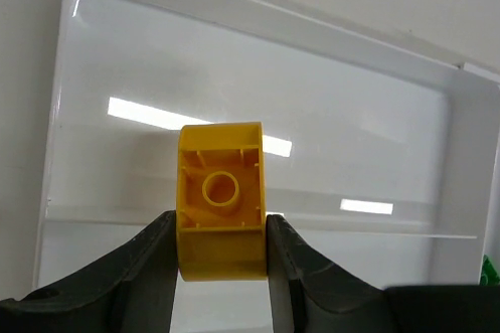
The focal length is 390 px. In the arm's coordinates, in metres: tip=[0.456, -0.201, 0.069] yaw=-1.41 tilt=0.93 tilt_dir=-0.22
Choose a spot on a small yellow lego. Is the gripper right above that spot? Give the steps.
Small yellow lego: pixel (220, 173)
Going straight down, the gripper lands at: (228, 221)
Error right in the picture ≈ -0.005 m
Error up in the picture ≈ 0.019 m
Picture right, in the arm's axes = (cos(yaw), sin(yaw)) = (cos(-1.41), sin(-1.41)) = (0.160, -0.987)
Picture up, in the arm's axes = (-sin(yaw), cos(yaw)) = (0.987, 0.160)
Move = error right * picture right + error up * picture up = -0.005 * (0.160, -0.987) + 0.019 * (0.987, 0.160) = (0.018, 0.008) m
New position = tip + move = (0.456, -0.201) + (0.018, 0.008) = (0.474, -0.193) m
Length of the move = sqrt(0.018^2 + 0.008^2) = 0.01970 m
Lined up (within 0.02 m)? 0.01970 < 0.02, so yes
